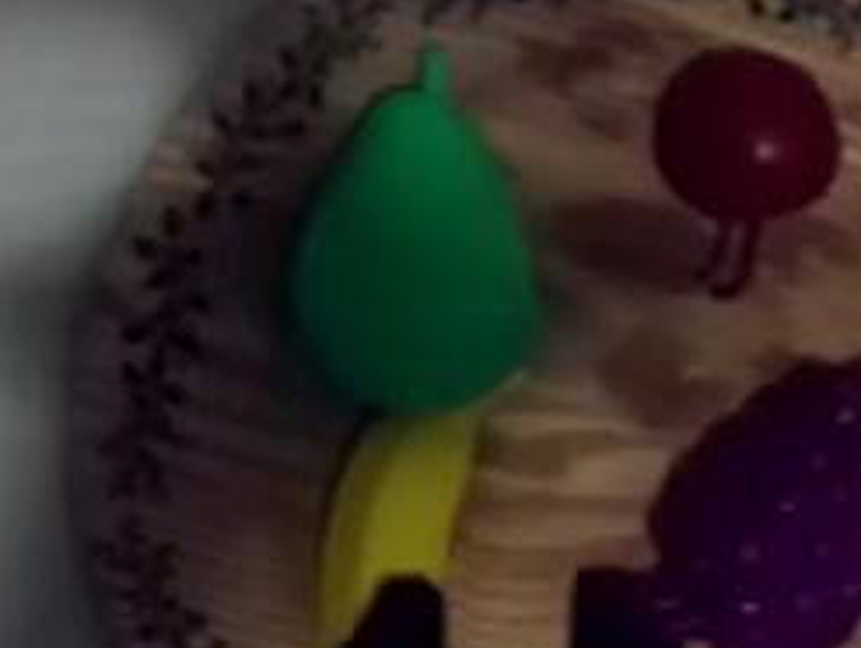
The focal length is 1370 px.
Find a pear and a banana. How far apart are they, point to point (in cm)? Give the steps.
Pear: at (418, 320), depth ≈ 32.5 cm
Banana: at (404, 481), depth ≈ 33.9 cm
Gap in the image plane ≈ 4.1 cm
Depth gap = 33.9 - 32.5 = 1.4 cm
Total distance = √(gap in the image plane² + depth gap²) = √(4.1² + 1.4²) = 4.3 cm
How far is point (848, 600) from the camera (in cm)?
35.2
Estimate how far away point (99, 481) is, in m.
0.340
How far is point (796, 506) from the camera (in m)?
0.347
